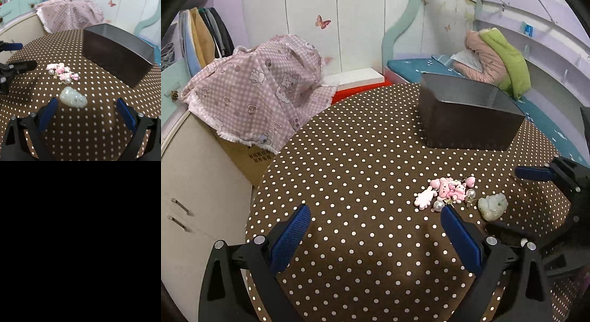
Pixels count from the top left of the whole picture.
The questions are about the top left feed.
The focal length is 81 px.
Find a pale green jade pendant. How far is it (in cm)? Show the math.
Position in the image: (73, 98)
Endpoints: (61, 91), (86, 106)
Apparent size = √((86 - 61)² + (106 - 91)²) = 29 px
Actual size ≈ 4.4 cm
Depth = focal length × actual size / apparent size = 81 × 4.4 / 29 = 12.3 cm
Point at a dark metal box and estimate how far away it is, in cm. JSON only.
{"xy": [117, 54], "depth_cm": 12.3}
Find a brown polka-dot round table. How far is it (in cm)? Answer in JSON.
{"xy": [87, 128], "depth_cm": 9.6}
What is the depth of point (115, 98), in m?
0.127
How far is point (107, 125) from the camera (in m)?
0.099
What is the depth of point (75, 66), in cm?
16.4
